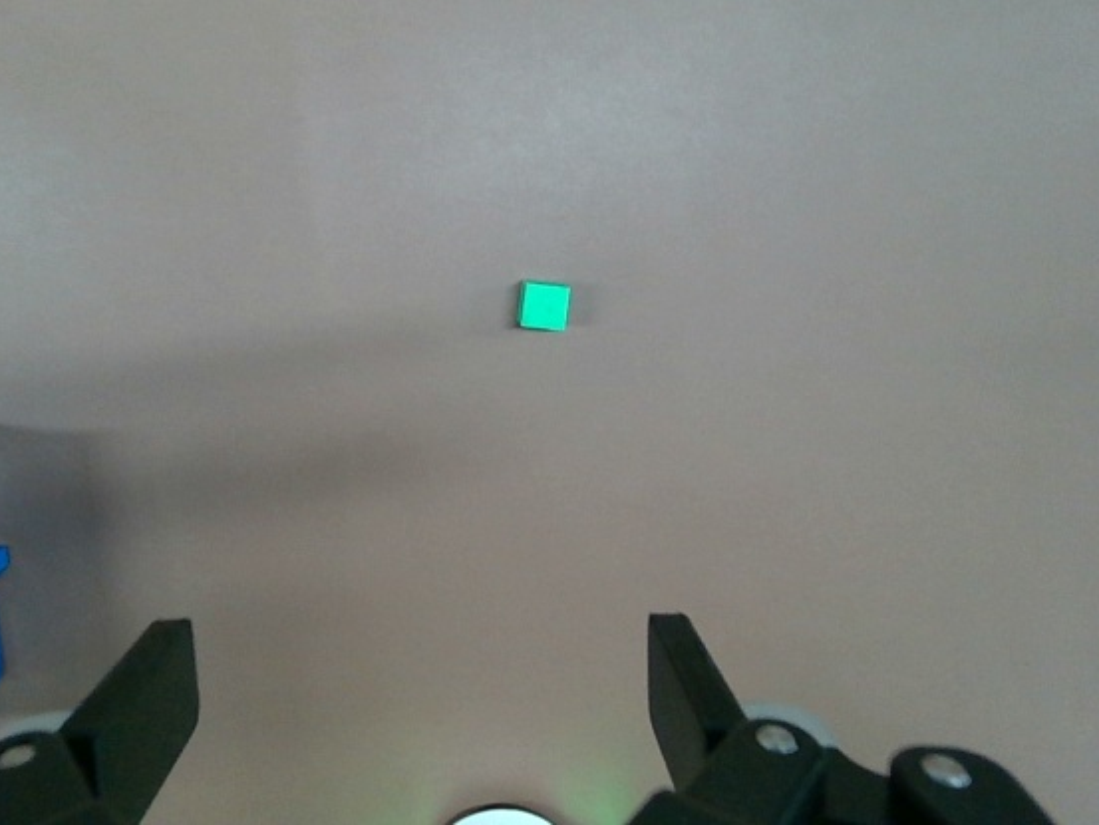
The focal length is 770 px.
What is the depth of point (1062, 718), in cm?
72.2
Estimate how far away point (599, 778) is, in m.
0.724
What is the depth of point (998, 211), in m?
0.632
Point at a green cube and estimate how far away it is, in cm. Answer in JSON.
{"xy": [541, 299], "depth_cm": 60.9}
